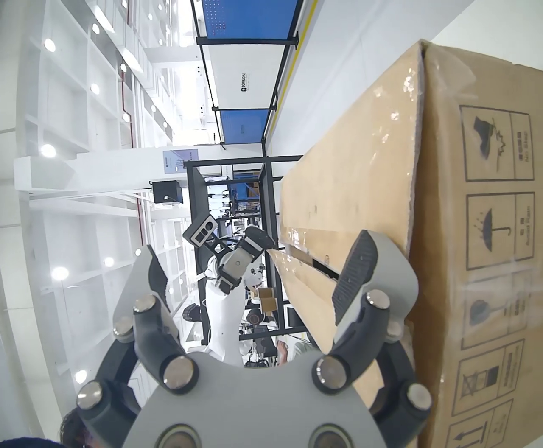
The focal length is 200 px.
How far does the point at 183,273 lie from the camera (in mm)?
5591

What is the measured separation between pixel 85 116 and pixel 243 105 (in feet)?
9.045

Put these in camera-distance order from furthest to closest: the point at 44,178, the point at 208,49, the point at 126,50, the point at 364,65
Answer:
the point at 126,50 > the point at 44,178 > the point at 208,49 > the point at 364,65

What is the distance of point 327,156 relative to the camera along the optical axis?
165 millimetres

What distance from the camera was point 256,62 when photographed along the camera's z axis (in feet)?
6.968

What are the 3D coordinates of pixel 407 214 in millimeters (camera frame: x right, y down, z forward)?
(61, -4, 88)

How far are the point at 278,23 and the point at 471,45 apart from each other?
2.355 meters

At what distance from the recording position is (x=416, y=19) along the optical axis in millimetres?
807

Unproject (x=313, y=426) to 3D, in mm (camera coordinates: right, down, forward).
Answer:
(11, 49, 48)

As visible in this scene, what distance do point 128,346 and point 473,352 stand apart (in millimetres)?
146

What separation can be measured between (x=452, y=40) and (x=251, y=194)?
332.4 centimetres

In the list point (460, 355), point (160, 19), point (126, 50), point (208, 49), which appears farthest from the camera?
point (160, 19)

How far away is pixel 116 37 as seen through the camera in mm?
3291

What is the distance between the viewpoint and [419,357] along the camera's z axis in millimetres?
98

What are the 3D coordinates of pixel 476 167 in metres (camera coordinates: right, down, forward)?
(0.087, -0.025, 0.080)

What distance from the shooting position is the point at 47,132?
2.593 meters

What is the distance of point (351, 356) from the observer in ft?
0.203

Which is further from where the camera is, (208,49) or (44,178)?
(44,178)

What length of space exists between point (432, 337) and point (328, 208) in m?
0.105

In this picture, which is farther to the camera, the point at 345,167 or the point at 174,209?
the point at 174,209

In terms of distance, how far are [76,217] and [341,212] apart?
14.427ft

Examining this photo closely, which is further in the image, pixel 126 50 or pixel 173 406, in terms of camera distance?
pixel 126 50

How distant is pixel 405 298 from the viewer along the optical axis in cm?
7.5
